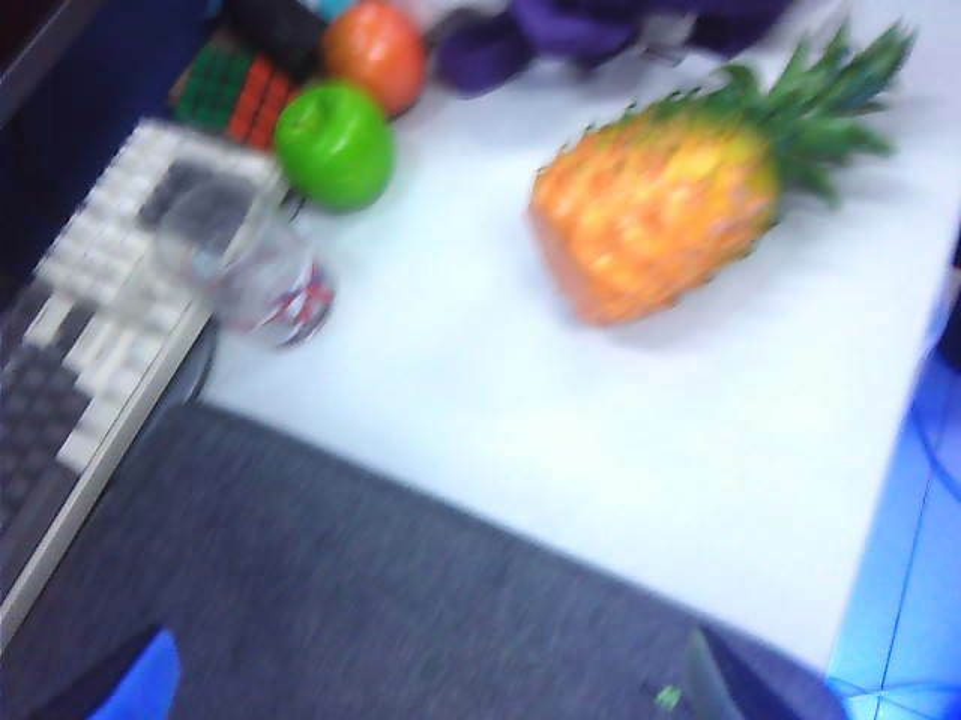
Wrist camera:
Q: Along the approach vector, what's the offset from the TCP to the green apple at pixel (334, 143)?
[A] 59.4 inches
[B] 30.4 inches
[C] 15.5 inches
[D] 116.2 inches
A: C
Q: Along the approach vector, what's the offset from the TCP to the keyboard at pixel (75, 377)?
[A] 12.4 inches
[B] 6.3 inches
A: A
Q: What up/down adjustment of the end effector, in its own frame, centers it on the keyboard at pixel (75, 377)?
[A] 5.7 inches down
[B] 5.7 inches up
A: A
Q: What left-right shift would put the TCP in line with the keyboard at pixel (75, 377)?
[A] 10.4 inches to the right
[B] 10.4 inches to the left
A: B
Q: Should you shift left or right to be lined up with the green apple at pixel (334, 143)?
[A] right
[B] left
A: B
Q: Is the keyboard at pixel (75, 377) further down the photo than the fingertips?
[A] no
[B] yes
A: A
